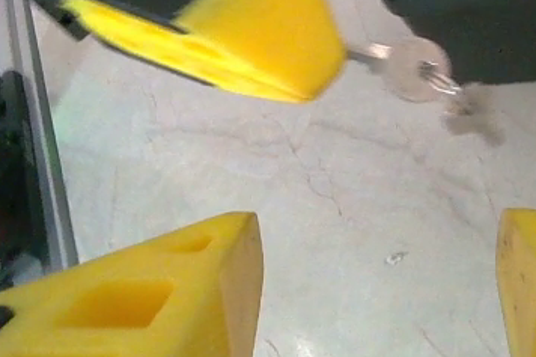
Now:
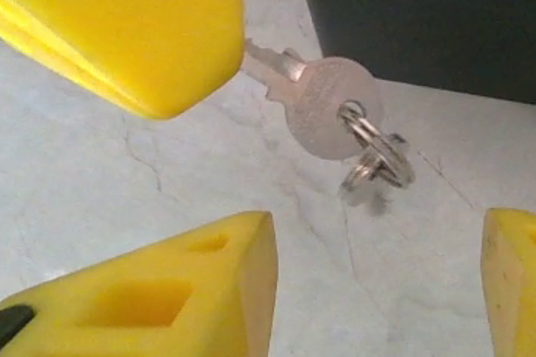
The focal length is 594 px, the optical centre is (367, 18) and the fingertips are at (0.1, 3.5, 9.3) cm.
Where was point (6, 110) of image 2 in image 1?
[221, 178]
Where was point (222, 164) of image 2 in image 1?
[384, 184]
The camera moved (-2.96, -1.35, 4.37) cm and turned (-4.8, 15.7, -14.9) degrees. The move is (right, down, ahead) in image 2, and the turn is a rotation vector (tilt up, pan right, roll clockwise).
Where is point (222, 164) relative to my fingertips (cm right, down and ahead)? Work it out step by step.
In image 1: (384, 184)
Lens distortion: small
Without the rotation = (384, 184) rotated by (4.8, -15.7, 14.9) degrees = (183, 114)
Disparity in y = 114 − 164 = -50 px
Pixels from centre = 114 − 18 = 96 px
Depth = (focal length × move down − pixels from centre × move ahead) ÷ disparity = (594 × (-1.35) − 96 × 4.37) ÷ (-50) = (-801.9 − 419.52) ÷ (-50) = -1221.42 ÷ (-50) = 24.4 cm
Right of the camera = (x − centre x) × depth ÷ focal length = (222 − 367) × 24.4 ÷ 594 = -6.0 cm
Down from the camera = (y − centre y) × depth ÷ focal length = (164 − 18) × 24.4 ÷ 594 = 6.0 cm
Offset = (right, down, depth) − fingertips = (-6.0, 6.0, 24.4) − (0.1, 3.5, 9.3) = (-6.1, 2.5, 15.1) cm
Between the fingers? no
